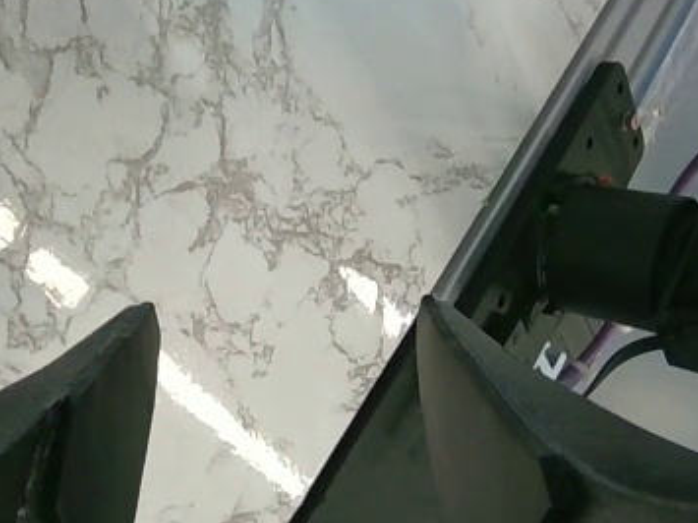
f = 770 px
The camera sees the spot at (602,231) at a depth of 13.7in.
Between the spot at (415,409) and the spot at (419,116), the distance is 4.9in.
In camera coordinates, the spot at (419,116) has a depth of 12.0in.
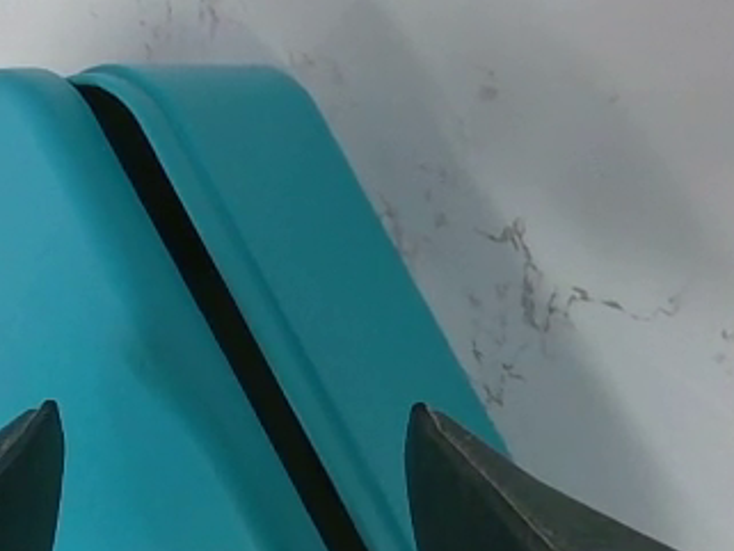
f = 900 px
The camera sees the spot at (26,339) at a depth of 6.8in.
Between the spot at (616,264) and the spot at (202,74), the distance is 3.7in.
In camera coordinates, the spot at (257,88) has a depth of 7.6in.
